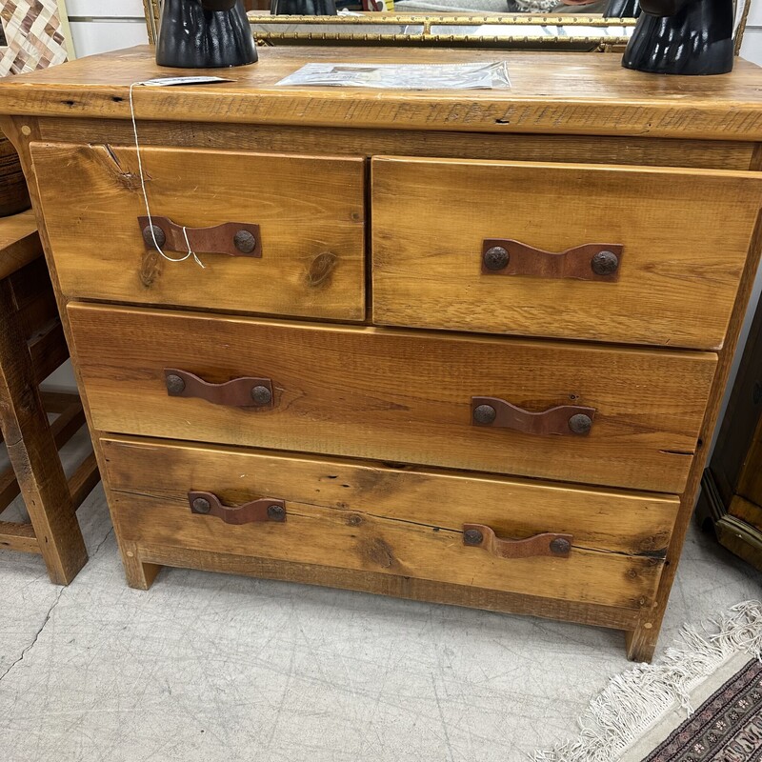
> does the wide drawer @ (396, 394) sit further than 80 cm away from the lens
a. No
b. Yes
b
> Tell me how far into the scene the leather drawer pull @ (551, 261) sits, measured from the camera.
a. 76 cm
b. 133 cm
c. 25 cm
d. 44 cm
b
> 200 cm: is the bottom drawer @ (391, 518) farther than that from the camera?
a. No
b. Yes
a
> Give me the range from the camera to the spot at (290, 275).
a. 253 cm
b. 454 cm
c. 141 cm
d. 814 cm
c
